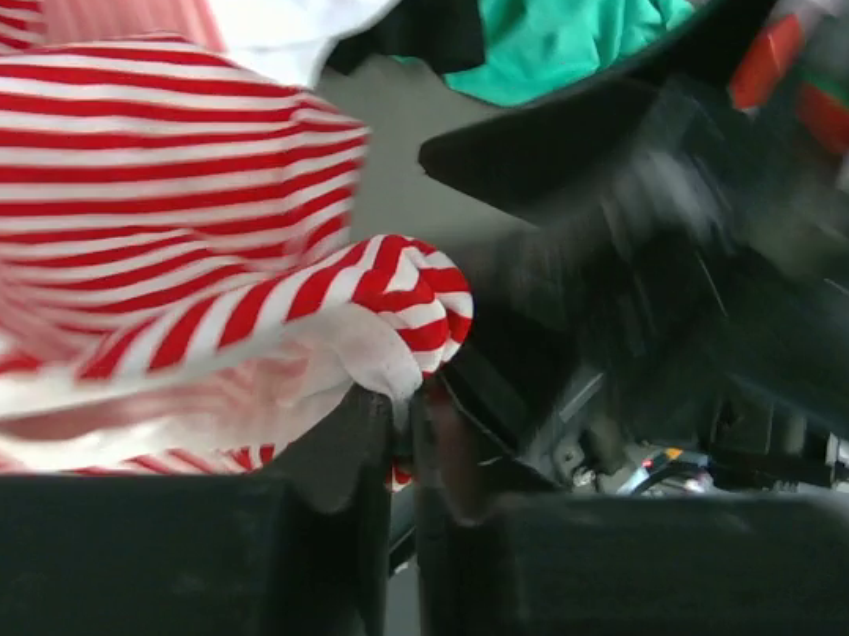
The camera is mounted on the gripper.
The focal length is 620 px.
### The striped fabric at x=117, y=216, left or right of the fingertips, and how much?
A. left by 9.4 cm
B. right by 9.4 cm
A. left by 9.4 cm

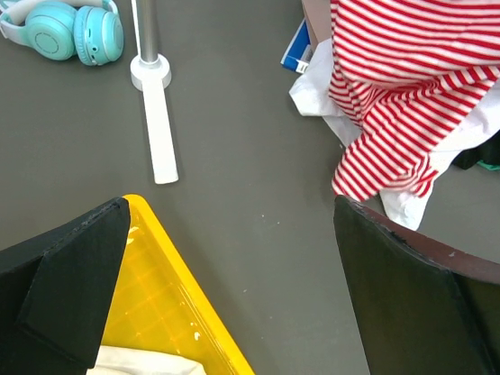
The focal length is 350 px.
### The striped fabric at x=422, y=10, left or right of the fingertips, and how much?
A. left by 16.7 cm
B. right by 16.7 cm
B. right by 16.7 cm

